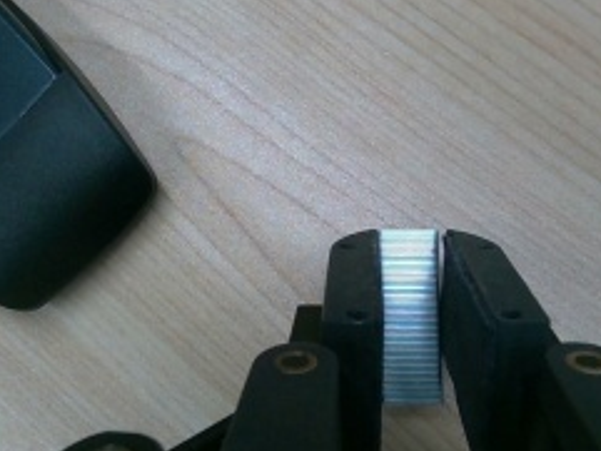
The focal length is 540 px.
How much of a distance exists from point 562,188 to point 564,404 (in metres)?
0.070

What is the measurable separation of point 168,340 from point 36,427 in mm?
31

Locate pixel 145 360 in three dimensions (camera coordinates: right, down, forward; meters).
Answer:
(-0.032, 0.028, 0.117)

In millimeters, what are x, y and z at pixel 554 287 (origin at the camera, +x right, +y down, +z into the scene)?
(55, 14, 112)

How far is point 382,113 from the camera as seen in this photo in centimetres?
12.5

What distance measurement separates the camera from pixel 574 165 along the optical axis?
0.117 m

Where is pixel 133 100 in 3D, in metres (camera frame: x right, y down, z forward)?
(-0.038, -0.029, 0.132)

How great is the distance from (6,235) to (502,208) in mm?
102

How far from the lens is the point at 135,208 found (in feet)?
0.390

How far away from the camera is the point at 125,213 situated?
118 mm

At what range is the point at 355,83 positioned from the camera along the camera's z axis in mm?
127

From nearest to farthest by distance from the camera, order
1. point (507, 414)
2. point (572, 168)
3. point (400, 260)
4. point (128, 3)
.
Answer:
point (507, 414) → point (400, 260) → point (572, 168) → point (128, 3)

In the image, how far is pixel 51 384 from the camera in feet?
0.388

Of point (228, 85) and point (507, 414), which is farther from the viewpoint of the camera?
point (228, 85)

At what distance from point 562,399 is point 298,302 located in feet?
0.212

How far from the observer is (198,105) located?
0.130 metres

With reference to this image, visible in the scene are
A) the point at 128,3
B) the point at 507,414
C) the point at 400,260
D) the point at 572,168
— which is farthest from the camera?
the point at 128,3

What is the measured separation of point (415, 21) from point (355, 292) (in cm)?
8.0

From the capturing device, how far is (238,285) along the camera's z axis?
0.119 meters

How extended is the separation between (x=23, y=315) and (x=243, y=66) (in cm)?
7.3

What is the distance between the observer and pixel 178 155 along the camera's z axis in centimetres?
12.7

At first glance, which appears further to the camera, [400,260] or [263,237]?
[263,237]

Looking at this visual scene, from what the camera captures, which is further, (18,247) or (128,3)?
(128,3)
